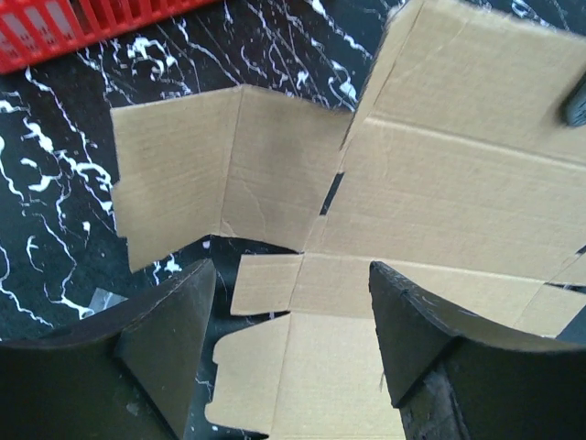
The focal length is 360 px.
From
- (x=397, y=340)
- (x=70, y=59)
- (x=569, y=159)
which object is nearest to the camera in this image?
(x=397, y=340)

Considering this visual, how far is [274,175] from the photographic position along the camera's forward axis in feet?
0.550

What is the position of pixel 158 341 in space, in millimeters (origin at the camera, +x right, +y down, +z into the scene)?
(-35, 30, 91)

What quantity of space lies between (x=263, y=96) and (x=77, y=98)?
0.780 ft

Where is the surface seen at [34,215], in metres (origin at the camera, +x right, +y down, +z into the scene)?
(-0.194, -0.006, 0.263)

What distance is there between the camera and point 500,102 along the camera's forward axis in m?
0.145

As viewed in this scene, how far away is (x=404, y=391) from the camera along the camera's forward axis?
10.3 cm

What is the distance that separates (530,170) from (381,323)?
0.369 feet

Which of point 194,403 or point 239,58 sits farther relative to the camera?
point 239,58

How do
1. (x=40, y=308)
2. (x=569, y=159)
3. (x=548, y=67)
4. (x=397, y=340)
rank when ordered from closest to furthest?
1. (x=397, y=340)
2. (x=548, y=67)
3. (x=569, y=159)
4. (x=40, y=308)

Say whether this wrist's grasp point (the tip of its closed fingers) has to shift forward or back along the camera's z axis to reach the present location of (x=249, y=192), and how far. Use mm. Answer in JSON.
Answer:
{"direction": "forward", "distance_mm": 25}

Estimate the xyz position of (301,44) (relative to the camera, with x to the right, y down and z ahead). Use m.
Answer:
(0.008, -0.183, 0.364)

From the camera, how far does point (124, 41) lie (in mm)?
321

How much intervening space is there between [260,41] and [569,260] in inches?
12.62

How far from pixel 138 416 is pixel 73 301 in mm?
212

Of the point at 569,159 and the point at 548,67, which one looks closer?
the point at 548,67

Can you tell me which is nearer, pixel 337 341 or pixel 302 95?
pixel 337 341

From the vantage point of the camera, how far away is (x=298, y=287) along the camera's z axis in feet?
0.732

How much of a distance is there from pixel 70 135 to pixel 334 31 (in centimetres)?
27.7

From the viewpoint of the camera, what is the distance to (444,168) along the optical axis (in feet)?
0.558

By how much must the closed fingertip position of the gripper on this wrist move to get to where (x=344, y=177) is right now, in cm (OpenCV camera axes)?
(2.6, -4.1, 2.3)

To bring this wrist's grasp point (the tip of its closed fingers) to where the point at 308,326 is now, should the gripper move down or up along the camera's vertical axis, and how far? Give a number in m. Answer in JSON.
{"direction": "down", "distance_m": 0.050}

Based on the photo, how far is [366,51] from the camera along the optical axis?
38.1cm

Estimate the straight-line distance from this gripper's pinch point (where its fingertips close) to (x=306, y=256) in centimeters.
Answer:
6.1

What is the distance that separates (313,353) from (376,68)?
0.188 m

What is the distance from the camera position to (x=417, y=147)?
162 mm

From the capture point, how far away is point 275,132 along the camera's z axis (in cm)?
15.1
